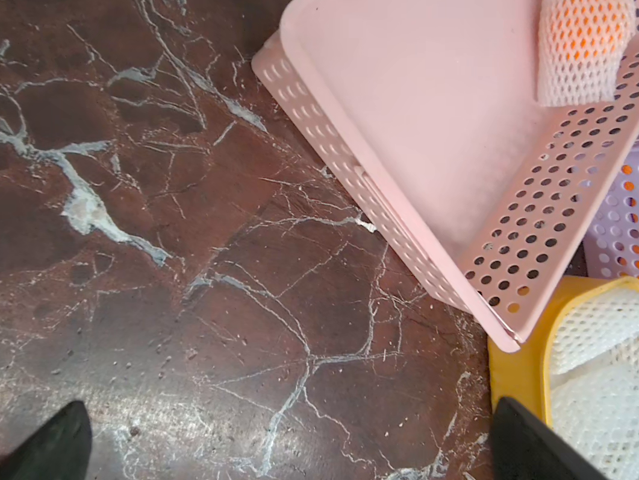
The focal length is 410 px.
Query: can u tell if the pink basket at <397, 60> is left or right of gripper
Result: right
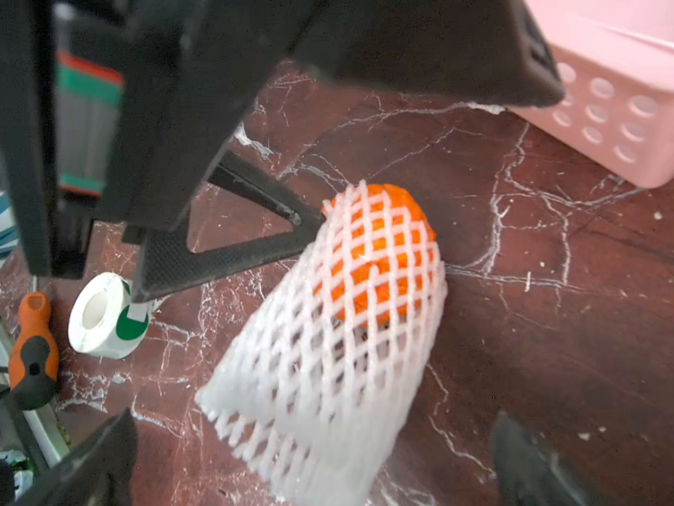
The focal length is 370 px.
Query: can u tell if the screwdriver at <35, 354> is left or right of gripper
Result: left
